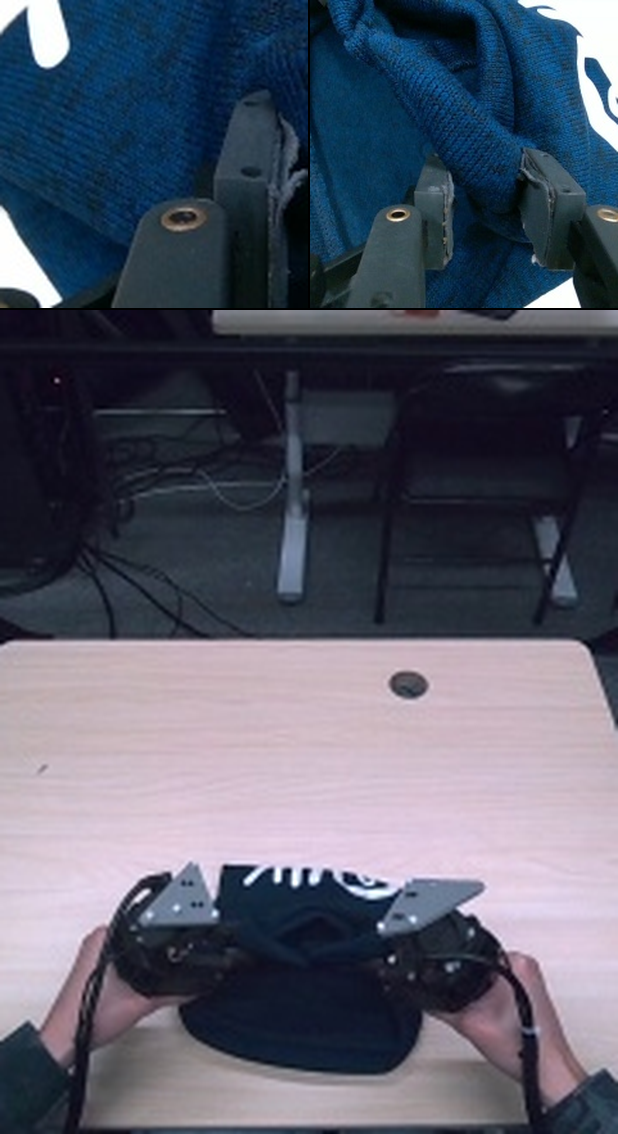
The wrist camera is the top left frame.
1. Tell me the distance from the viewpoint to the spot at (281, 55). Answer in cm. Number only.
9.1
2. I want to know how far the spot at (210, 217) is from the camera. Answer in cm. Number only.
7.3
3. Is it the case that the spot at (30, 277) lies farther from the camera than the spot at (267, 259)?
Yes.
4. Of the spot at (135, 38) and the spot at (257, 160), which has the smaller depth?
spot at (257, 160)
